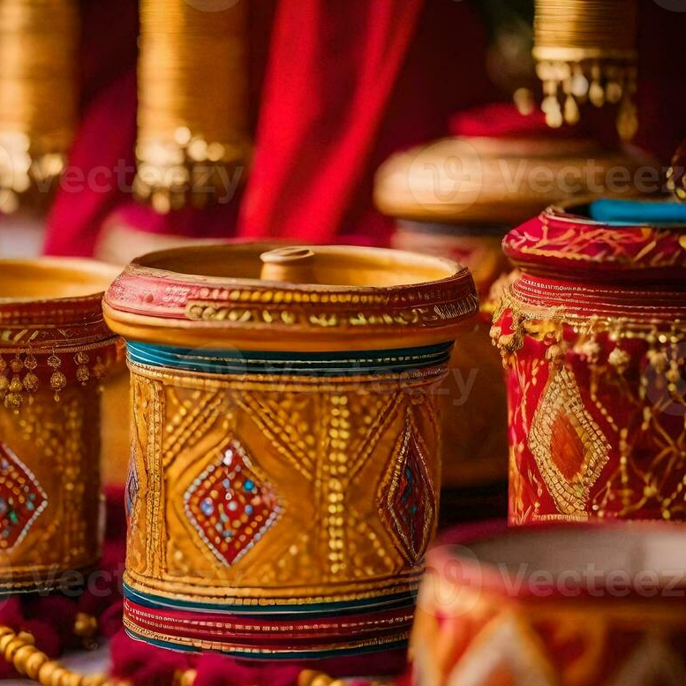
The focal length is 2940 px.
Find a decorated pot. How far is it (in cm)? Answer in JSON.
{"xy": [284, 444], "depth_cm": 104.3}
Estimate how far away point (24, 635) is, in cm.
110.2
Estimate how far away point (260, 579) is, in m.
1.05
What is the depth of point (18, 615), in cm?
111.7
